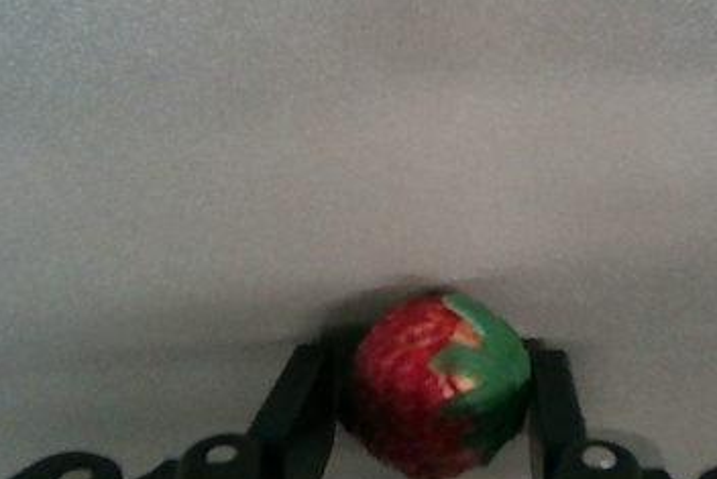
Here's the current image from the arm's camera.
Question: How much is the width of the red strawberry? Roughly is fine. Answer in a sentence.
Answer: I'd say 33 millimeters.

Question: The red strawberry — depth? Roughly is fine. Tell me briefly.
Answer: Maybe 136 millimeters.

